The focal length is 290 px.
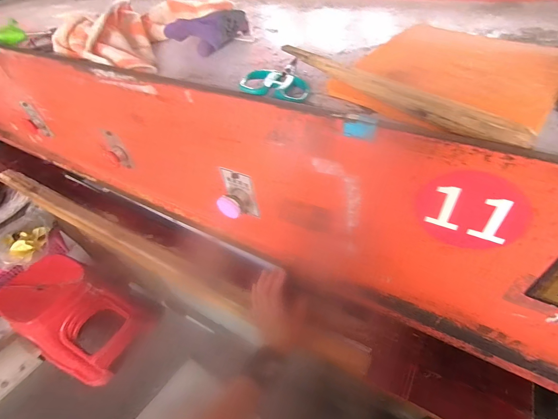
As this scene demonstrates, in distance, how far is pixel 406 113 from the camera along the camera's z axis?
0.297 metres

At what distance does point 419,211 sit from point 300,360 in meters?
1.162

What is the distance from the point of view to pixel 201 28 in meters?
0.485

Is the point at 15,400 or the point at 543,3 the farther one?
the point at 15,400

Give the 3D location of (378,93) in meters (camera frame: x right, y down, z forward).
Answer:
(0.114, -0.132, 0.323)

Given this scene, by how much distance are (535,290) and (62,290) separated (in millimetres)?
1456

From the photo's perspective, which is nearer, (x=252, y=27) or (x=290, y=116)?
(x=290, y=116)

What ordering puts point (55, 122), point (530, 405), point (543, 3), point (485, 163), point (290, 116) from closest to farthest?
1. point (485, 163)
2. point (290, 116)
3. point (530, 405)
4. point (543, 3)
5. point (55, 122)

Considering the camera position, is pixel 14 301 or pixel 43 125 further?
pixel 14 301

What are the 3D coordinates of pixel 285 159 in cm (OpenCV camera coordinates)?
(1.0, -6.1, 35.4)

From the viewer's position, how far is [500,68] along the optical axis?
338 mm

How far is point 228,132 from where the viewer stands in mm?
383

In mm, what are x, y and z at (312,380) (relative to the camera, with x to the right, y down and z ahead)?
(148, 720, 1191)

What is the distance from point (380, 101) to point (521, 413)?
0.477 meters

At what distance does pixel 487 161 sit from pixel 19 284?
66.08 inches

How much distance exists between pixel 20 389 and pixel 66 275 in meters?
0.628

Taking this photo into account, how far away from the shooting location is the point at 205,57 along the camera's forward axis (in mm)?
512

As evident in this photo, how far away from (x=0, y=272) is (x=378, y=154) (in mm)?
1643

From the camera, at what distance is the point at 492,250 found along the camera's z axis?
10.96 inches

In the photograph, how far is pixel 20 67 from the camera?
0.605 metres

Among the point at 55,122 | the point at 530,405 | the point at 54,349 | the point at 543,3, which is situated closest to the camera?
the point at 530,405

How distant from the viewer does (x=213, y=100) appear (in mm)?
361

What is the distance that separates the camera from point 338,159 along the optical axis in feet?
1.024
